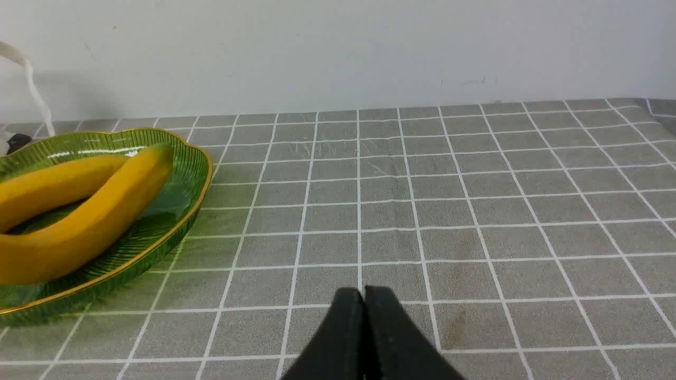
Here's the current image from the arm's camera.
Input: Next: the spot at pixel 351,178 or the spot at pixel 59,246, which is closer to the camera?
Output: spot at pixel 59,246
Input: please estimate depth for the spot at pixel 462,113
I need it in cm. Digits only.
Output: 56.2
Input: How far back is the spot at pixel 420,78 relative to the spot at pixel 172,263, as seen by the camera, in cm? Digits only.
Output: 18.7
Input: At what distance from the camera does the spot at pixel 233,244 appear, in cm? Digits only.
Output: 38.5
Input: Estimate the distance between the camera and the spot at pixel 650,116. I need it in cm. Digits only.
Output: 54.1
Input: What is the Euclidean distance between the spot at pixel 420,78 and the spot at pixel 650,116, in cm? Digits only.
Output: 26.1
